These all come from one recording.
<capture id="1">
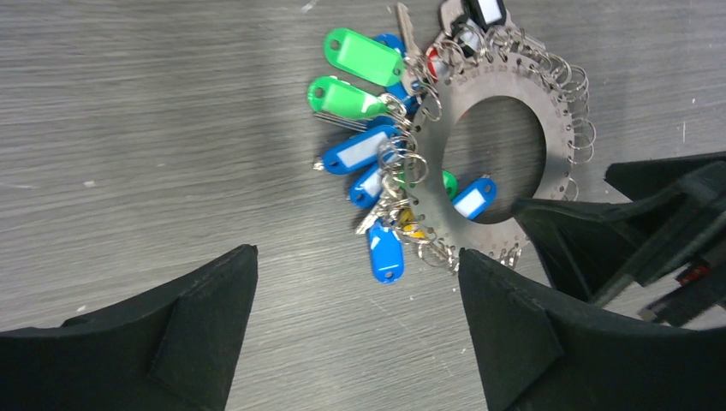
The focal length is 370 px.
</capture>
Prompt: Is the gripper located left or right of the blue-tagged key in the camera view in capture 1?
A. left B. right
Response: A. left

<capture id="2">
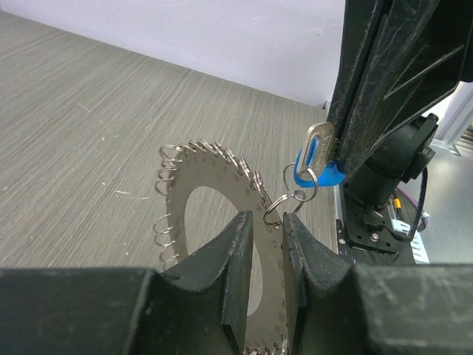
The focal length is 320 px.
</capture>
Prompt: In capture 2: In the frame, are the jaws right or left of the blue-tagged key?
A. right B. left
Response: B. left

